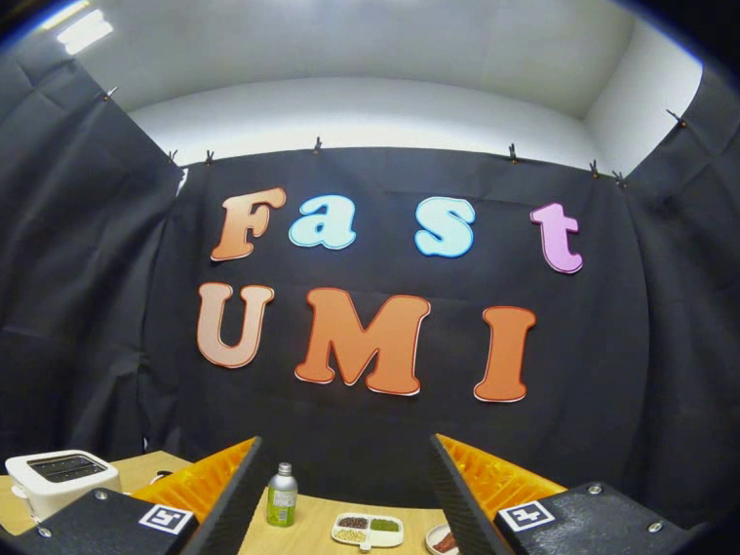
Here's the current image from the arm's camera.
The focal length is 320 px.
Prompt: Depth reading at the spot at column 538, row 326 (millimeters)? Just the number.
Response: 845

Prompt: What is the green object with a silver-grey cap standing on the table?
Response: It is a bottle.

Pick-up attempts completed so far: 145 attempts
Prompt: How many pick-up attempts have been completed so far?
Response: 145 attempts

Prompt: Next: the small green bottle @ column 282, row 495 or the spot at column 454, row 199, which is closer to the camera?
Response: small green bottle @ column 282, row 495

Prompt: What depth does the camera see the white divided dish @ column 367, row 530 at (millimeters)? Just the number.
Response: 479

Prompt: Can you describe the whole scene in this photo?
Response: A wide-angle view shows a room hung with dark cloth, with large colourful letters spelling out words on the back. In front, the two orange-and-black jaws of a gripper reach toward a light wooden surface holding several household items. A pale wall and ceiling are visible above the cloth.

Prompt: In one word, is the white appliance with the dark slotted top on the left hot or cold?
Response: I can't tell, because a photo doesn't show the appliance's temperature.

Prompt: Tell me the distance between the camera and the spot at column 189, row 181. (Unit: millimeters) Just the number.
Response: 1325

